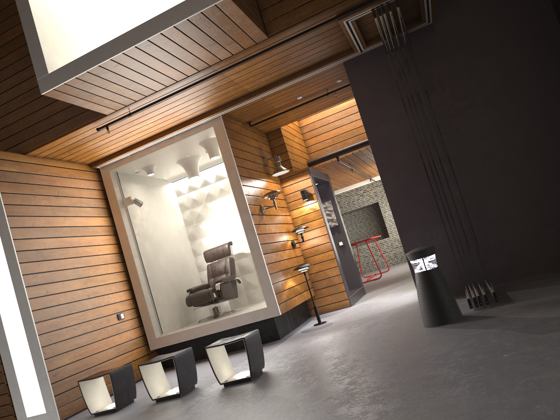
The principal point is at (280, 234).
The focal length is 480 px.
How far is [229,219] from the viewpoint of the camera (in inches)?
320

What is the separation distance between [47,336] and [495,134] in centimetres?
540

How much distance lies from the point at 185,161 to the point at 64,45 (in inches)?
110

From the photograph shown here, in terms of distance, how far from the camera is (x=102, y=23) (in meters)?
5.58

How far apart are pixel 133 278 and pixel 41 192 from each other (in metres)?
1.69

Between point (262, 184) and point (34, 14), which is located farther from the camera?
point (262, 184)

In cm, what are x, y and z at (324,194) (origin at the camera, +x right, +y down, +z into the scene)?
(82, -74, 896)

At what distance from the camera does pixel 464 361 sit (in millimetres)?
2968

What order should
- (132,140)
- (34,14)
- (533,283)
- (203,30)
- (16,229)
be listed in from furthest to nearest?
(132,140), (16,229), (533,283), (34,14), (203,30)

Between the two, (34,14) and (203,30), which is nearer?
(203,30)

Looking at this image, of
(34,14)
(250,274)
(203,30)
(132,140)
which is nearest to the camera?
(203,30)

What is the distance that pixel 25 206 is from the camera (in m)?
5.54

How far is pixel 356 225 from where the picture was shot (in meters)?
16.3

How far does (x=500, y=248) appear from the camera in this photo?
17.7 feet

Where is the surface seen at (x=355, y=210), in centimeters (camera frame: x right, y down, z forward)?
(248, -77, 1596)

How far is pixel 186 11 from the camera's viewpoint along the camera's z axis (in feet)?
13.0

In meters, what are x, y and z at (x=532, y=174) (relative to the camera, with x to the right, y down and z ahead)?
(2.75, -0.65, 5.28)

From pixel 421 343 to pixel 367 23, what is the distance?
3322mm

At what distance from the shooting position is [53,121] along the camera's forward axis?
18.4ft

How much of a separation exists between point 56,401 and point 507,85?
595 cm

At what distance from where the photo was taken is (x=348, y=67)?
589 cm

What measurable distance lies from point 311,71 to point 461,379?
13.6 feet

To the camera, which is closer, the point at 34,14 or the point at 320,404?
the point at 320,404
